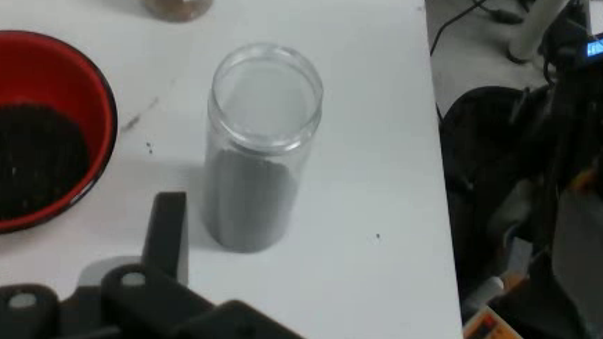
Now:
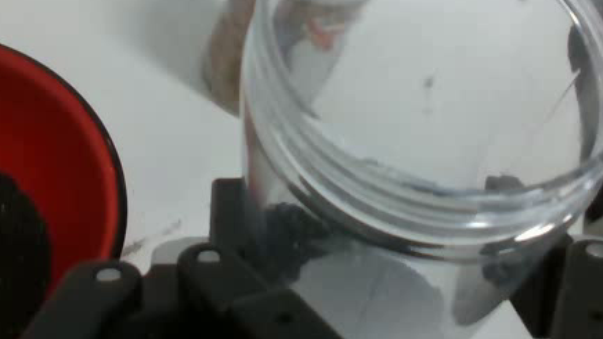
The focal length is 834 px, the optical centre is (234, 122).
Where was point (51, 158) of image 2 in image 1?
[64, 84]
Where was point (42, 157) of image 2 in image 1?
[59, 86]
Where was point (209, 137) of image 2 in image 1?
[159, 41]
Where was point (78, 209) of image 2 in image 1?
[88, 107]
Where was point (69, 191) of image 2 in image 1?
[81, 99]
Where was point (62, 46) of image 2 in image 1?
[50, 18]
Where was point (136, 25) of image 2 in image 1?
out of view
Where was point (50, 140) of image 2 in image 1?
[59, 74]
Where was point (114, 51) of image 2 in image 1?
[83, 10]
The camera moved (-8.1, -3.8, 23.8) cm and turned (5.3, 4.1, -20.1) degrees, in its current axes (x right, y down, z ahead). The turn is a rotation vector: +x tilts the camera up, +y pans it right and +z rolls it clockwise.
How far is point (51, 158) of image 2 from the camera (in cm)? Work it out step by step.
In image 1: (64, 84)
Lens distortion: small
Corrected for the turn = (64, 84) rotated by (-5.3, -4.1, 20.1) degrees = (13, 92)
Disparity in y = 92 − 158 = -66 px
Pixels from centre = 92 − 122 = -30 px
Depth = (focal length × move down − pixels from centre × move ahead) ÷ disparity = (834 × (-3.8) − (-30) × 23.8) ÷ (-66) = (-3169.2 − (-714)) ÷ (-66) = -2455.2 ÷ (-66) = 37.2 cm
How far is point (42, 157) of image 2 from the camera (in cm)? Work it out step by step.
In image 1: (59, 86)
Lens distortion: small
Corrected for the turn = (59, 86) rotated by (-5.3, -4.1, 20.1) degrees = (8, 92)
Disparity in y = 92 − 157 = -65 px
Pixels from centre = 92 − 122 = -30 px
Depth = (focal length × move down − pixels from centre × move ahead) ÷ disparity = (834 × (-3.8) − (-30) × 23.8) ÷ (-65) = (-3169.2 − (-714)) ÷ (-65) = -2455.2 ÷ (-65) = 37.8 cm
